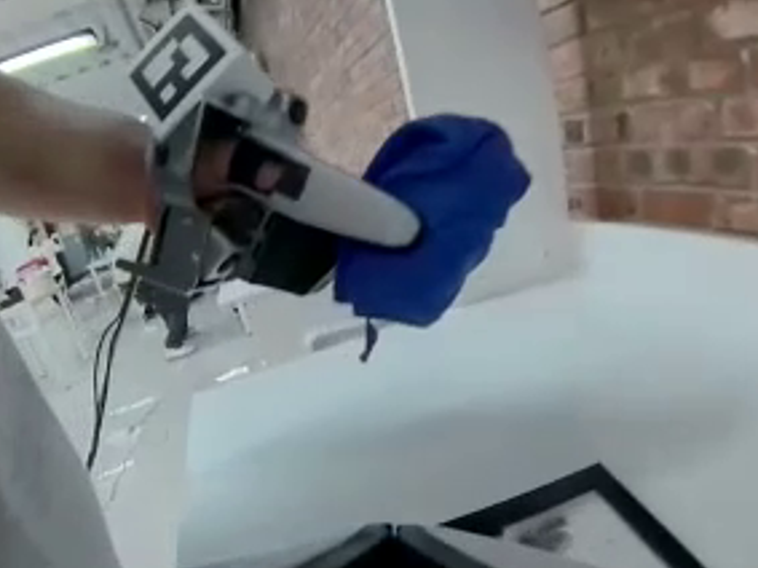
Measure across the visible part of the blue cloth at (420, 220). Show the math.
Real size ≈ 11.9 cm
Edges: (362, 315), (483, 122)
Size in the image = sqrt((483 - 362)^2 + (315 - 122)^2) = 228 px
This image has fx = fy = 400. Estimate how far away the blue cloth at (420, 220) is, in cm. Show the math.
Distance = focal length * real size / size in the image = 400 * 11.9 / 228 = 20.9 cm
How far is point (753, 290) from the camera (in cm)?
35.9
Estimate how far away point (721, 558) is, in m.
0.160
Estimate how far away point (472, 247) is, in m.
0.210
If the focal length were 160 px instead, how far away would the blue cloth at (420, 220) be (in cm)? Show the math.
Distance = focal length * real size / size in the image = 160 * 11.9 / 228 = 8.4 cm
